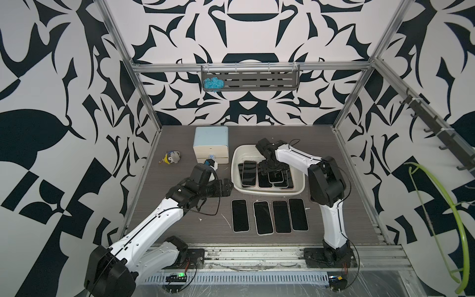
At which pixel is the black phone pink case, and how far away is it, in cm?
(240, 220), 84.9 cm
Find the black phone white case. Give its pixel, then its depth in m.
(280, 208), 0.882 m
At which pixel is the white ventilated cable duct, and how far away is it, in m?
(172, 279), 0.739 m
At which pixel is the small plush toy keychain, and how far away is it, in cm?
(173, 157), 100.9 cm
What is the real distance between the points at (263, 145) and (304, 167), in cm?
25.8
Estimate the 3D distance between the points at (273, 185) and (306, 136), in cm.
49.9
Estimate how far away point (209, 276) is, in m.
0.721
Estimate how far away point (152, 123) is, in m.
1.208
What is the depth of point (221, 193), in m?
0.696
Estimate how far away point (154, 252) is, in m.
0.568
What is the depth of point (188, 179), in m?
0.610
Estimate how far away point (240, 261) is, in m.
0.752
